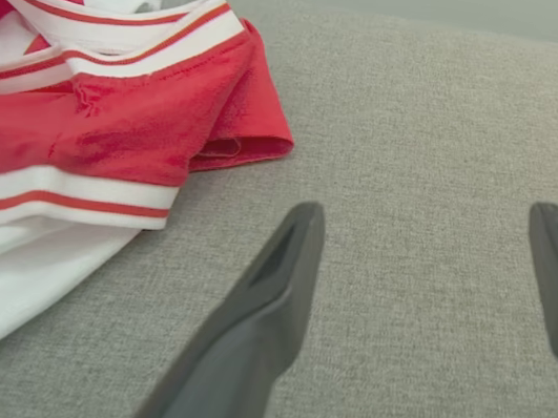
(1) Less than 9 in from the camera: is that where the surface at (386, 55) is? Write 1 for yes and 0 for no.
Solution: 0
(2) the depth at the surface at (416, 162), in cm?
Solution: about 25 cm
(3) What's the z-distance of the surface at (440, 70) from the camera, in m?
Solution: about 0.32 m
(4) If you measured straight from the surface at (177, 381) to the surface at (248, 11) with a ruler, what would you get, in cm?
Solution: about 37 cm
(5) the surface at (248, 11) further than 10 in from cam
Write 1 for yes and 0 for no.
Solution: 1
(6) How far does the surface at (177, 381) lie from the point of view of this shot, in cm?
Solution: about 7 cm
